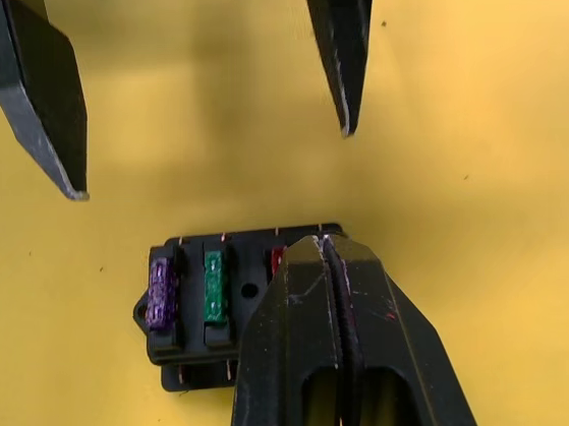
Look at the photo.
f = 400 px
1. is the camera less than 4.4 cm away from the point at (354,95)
no
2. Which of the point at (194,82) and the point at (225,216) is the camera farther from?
point at (194,82)
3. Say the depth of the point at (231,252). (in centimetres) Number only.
13.4
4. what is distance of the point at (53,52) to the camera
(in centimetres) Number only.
11.5
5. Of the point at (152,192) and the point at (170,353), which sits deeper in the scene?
point at (152,192)
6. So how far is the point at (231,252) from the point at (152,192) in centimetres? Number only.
4.4
